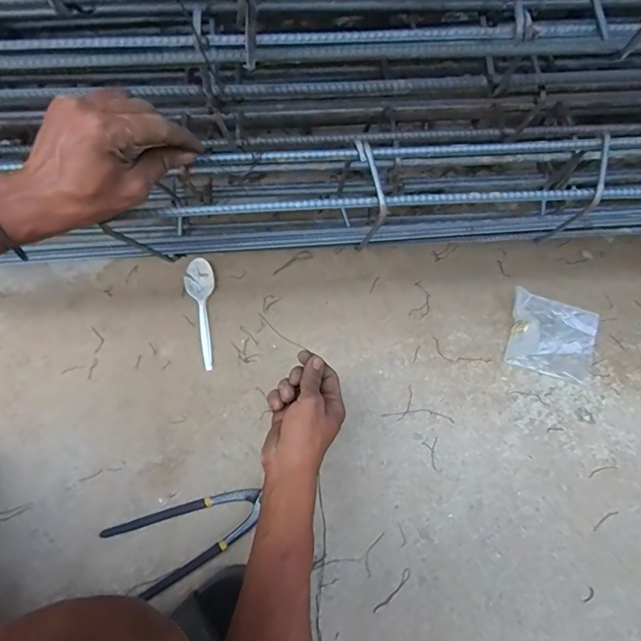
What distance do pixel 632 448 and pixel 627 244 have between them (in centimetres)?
29.6

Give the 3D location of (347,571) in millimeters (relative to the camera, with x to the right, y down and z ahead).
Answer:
(31, 284, 525)

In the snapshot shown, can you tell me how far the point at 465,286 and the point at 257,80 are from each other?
396 millimetres

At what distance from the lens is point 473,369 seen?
61.1 centimetres

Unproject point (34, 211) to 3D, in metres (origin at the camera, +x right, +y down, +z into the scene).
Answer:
(-0.197, -0.075, 0.319)

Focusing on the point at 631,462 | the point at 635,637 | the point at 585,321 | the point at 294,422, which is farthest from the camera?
the point at 585,321

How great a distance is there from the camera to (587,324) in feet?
2.062

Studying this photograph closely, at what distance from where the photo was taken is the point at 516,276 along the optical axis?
0.658 metres

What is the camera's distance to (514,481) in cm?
56.2

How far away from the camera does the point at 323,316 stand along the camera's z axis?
2.089ft

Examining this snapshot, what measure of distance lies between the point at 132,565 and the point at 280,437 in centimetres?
25.2

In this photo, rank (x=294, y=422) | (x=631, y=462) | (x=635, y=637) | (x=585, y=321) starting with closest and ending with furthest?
(x=294, y=422)
(x=635, y=637)
(x=631, y=462)
(x=585, y=321)

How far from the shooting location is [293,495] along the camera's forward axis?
0.420 metres

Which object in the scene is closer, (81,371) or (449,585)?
(449,585)

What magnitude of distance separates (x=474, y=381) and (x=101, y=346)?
1.629ft

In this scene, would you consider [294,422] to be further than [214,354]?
No

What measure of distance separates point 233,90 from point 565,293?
1.697 feet

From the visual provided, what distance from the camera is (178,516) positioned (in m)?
0.546

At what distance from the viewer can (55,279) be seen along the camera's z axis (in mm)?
648

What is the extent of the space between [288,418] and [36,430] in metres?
0.346

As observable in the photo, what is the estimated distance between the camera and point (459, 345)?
0.622 meters

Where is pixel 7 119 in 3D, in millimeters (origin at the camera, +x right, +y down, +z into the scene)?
(-328, -211, 485)

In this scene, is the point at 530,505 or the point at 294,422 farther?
the point at 530,505
